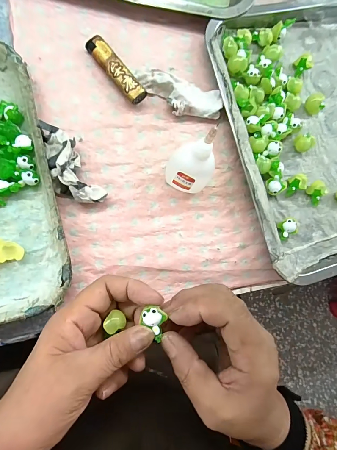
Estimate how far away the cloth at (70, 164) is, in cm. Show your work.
Edges: (38, 119), (87, 203)
Physical span ≈ 9.4 cm
Apparent span = √((87 − 38)² + (203 − 119)²) = 97 px
Focal length ≈ 280 px
Distance from the camera = focal length × physical span ÷ apparent span = 280 × 9.4 ÷ 97 = 27.1 cm
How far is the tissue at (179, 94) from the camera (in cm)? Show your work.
Edges: (136, 76), (220, 113)
Physical span ≈ 9.9 cm
Apparent span = √((220 − 136)² + (113 − 76)²) = 92 px
Distance from the camera = focal length × physical span ÷ apparent span = 280 × 9.9 ÷ 92 = 30.1 cm
